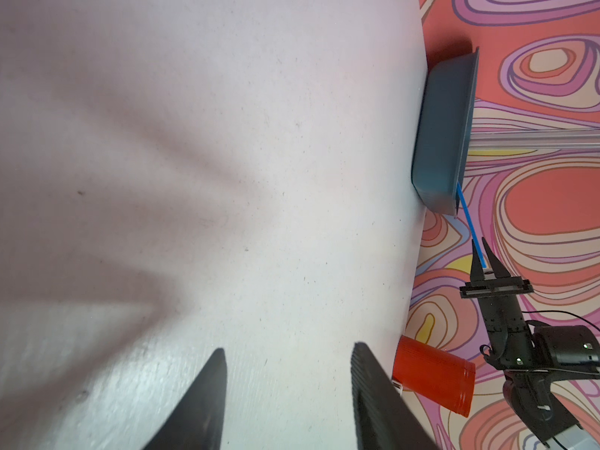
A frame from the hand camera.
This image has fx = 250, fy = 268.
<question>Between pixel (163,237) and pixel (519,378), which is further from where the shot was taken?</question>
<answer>Pixel (519,378).</answer>
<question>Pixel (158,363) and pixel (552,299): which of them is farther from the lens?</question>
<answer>Pixel (552,299).</answer>
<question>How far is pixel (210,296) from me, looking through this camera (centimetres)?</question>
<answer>Approximately 11.5 centimeters.</answer>
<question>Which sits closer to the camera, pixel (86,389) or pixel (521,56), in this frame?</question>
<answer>Pixel (86,389).</answer>
